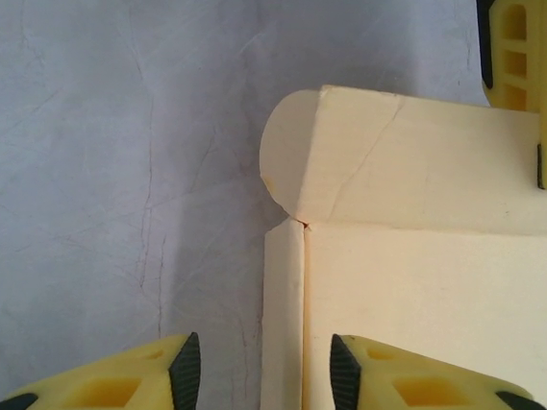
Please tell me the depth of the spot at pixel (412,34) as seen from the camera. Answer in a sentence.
The range from the camera to the spot at pixel (412,34) is 0.184 metres.
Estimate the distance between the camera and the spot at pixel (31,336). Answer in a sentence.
The image puts the spot at pixel (31,336) at a depth of 0.125 metres.
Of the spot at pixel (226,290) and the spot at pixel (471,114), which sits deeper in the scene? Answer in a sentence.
Looking at the spot at pixel (226,290) and the spot at pixel (471,114), the one further back is the spot at pixel (226,290).
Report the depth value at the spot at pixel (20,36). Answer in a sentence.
The depth at the spot at pixel (20,36) is 0.142 metres.
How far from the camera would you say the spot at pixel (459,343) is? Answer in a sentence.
The range from the camera to the spot at pixel (459,343) is 0.118 metres.
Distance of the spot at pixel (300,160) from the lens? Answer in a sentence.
In this image, the depth of the spot at pixel (300,160) is roughly 0.108 metres.
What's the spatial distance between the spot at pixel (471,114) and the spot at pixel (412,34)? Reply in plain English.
Straight-line distance, the spot at pixel (471,114) to the spot at pixel (412,34): 0.094 metres.
